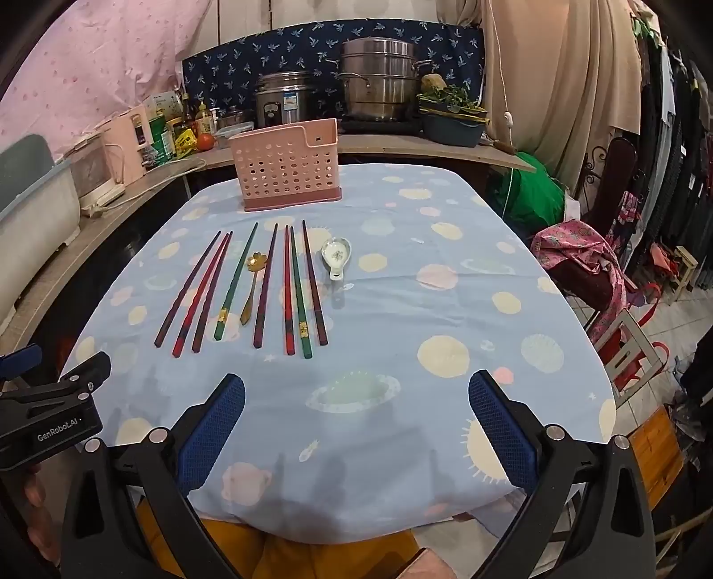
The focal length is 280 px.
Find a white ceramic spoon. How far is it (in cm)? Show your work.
Pixel: (336, 257)
Opposite edges: (321, 259), (349, 259)
Size in pixels = 349 - 321 = 28 px
True size ≈ 3.4 cm
Depth = focal length × true size / size in pixels = 280 × 3.4 / 28 = 34.0 cm
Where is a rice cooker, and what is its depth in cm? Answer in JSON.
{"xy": [283, 100], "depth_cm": 79.7}
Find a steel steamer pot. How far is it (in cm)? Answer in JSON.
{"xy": [379, 80], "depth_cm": 69.2}
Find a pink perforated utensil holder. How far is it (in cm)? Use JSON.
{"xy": [285, 166], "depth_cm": 42.7}
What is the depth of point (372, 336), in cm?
25.6
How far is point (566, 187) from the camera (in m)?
0.938
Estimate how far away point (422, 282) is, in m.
0.306
